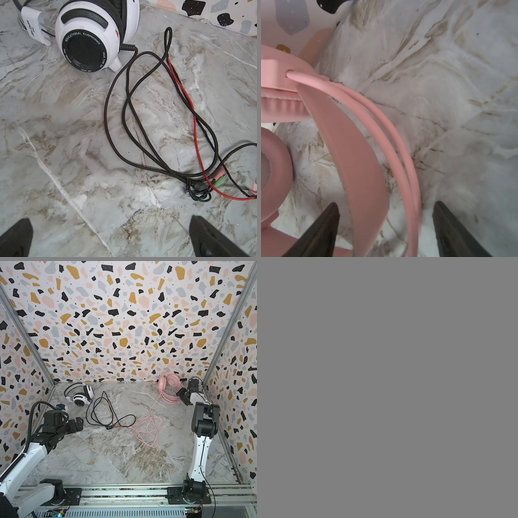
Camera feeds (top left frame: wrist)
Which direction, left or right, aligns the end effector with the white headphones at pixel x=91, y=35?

left

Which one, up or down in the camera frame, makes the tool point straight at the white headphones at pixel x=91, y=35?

up

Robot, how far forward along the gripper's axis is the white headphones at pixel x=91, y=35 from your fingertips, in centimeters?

18.4 centimeters

